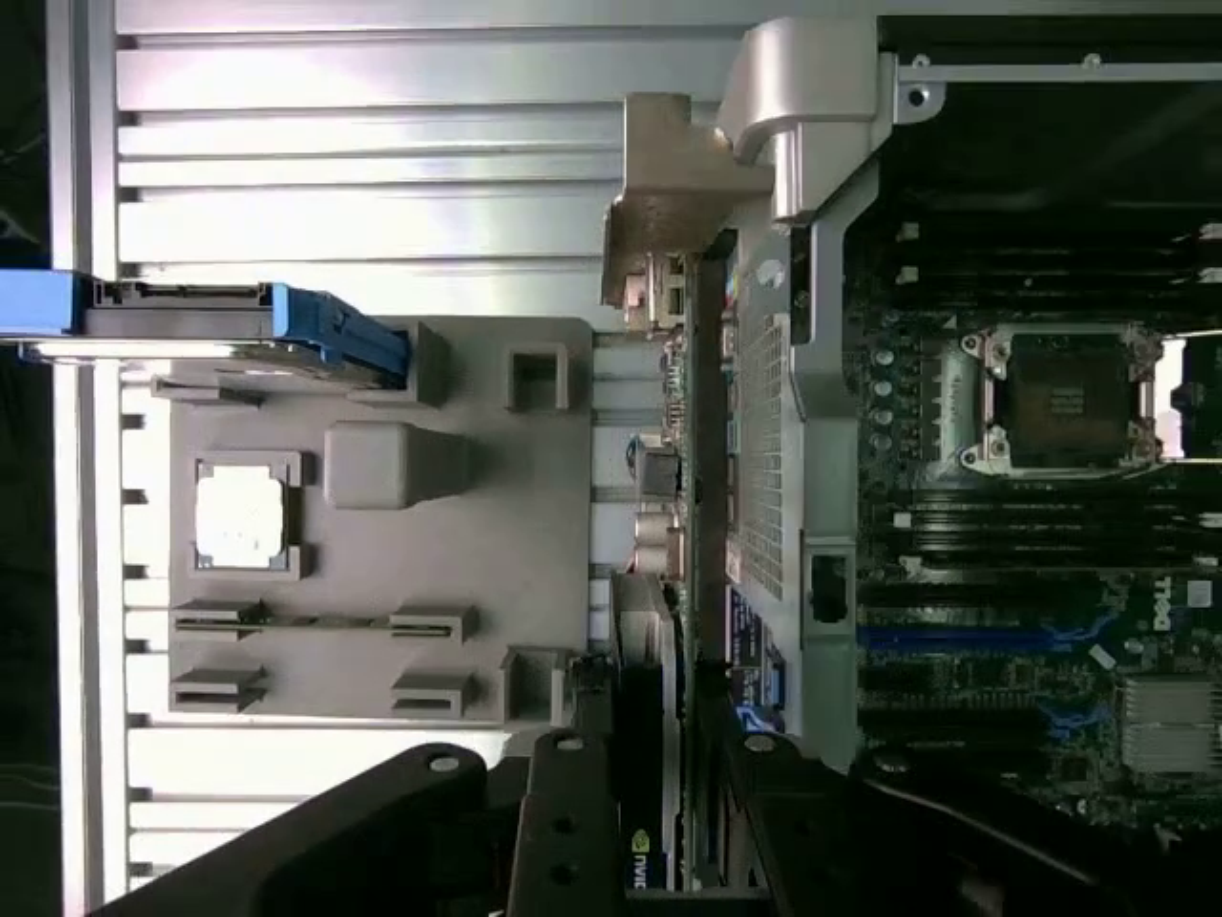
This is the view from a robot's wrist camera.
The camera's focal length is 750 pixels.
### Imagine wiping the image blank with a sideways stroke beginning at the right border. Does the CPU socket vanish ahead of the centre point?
yes

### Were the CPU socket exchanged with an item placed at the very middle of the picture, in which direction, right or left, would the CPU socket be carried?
left

